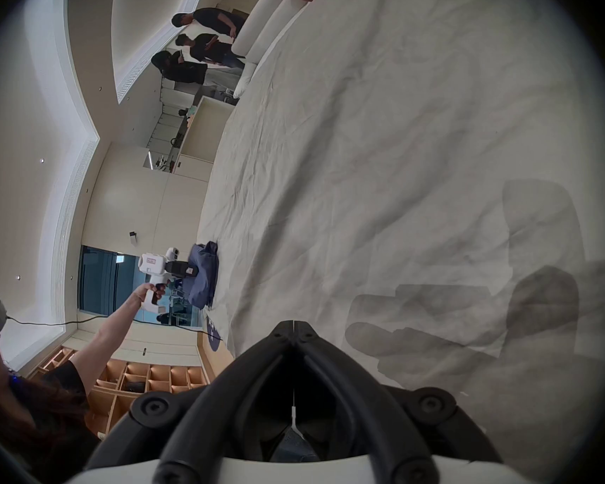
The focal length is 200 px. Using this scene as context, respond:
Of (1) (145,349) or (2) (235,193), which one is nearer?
(2) (235,193)

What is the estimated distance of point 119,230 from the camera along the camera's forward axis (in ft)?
7.555

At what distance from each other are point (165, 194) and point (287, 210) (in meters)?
3.572

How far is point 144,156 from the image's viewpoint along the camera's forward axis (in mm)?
2590

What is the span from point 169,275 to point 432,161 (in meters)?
0.725

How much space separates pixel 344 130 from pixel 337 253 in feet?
0.362

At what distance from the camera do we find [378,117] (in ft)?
0.427

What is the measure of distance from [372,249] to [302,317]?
9.3 centimetres

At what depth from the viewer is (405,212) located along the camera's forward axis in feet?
0.358

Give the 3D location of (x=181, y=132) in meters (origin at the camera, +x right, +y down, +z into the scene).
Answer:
(-3.924, -3.600, 5.131)

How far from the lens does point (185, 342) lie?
297.9 centimetres

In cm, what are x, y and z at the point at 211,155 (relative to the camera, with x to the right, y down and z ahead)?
(-183.3, -177.4, 355.9)

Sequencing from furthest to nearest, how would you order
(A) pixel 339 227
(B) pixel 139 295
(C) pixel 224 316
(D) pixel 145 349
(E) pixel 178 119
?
(E) pixel 178 119
(D) pixel 145 349
(B) pixel 139 295
(C) pixel 224 316
(A) pixel 339 227

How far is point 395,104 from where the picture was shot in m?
0.117

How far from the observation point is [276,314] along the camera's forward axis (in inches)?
8.40

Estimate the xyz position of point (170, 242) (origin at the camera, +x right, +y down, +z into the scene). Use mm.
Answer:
(-2175, 9, 2842)

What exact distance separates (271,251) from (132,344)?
13.393 ft

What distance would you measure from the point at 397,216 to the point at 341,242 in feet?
0.161

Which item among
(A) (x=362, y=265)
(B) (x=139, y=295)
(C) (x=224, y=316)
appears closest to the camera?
(A) (x=362, y=265)

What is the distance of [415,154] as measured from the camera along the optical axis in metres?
0.105

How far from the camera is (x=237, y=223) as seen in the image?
38.1 centimetres

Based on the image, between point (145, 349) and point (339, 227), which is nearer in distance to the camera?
point (339, 227)

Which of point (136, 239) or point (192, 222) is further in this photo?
point (192, 222)
